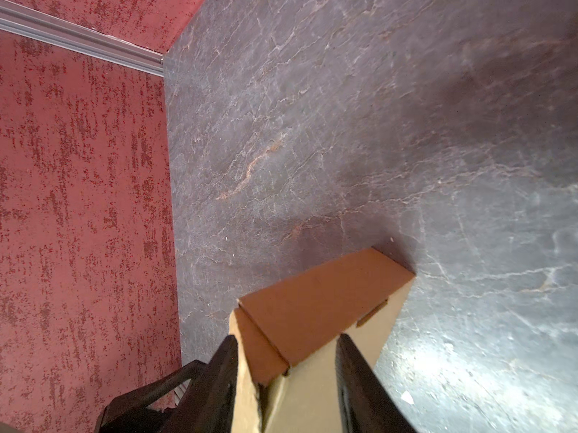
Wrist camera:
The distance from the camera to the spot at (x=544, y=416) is 14.9 cm.
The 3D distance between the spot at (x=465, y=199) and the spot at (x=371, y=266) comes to 7.5 cm.
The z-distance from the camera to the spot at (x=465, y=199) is 16.7 cm.
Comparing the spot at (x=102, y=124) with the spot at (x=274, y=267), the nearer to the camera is the spot at (x=274, y=267).
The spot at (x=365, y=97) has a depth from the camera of 21.0 cm.
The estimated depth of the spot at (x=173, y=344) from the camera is 62.5 cm.
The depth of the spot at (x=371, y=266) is 18.6 cm.
